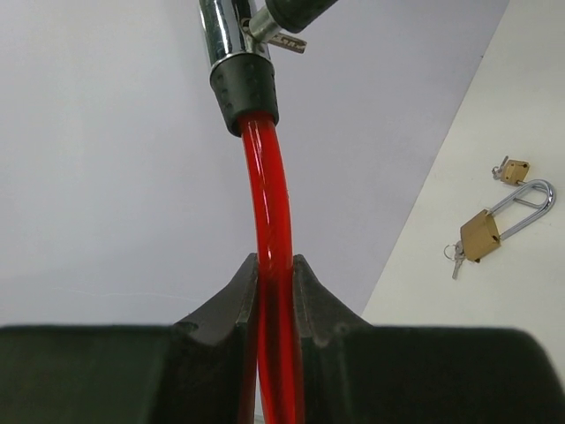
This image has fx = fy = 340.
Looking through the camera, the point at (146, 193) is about 0.595 metres away.
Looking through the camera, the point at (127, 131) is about 0.569 metres away.
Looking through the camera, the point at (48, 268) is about 0.606 metres away.
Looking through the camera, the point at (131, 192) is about 0.592 metres away.
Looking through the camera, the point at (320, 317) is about 0.082 metres away.
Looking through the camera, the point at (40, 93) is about 0.542 metres away.
